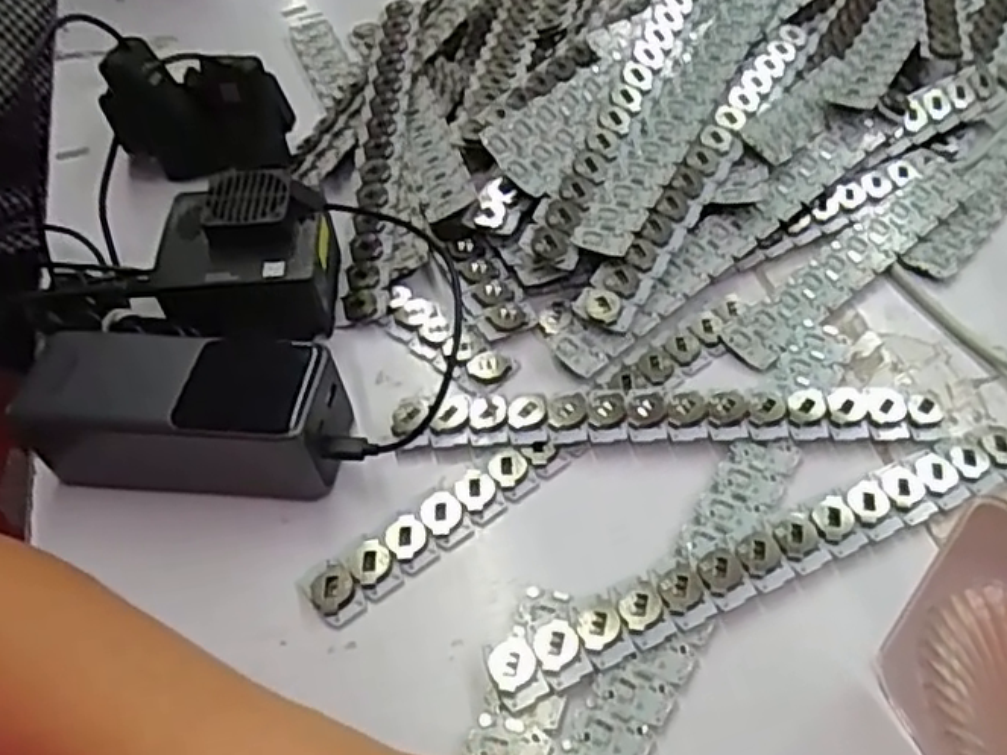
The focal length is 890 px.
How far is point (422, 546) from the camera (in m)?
0.380
